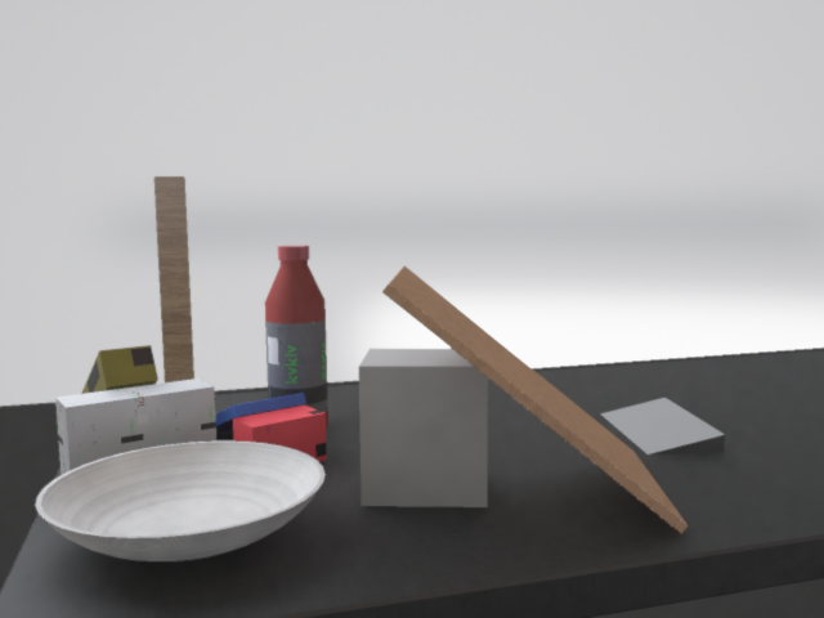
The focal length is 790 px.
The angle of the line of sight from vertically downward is 83 deg.
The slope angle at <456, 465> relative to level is 90 deg.
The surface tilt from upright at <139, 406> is 0 deg.
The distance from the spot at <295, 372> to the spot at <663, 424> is 0.34 m.
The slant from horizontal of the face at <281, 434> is 90 deg.
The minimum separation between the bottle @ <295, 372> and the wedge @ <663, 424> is 0.27 m.
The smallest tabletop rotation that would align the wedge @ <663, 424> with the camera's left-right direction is 86 deg.
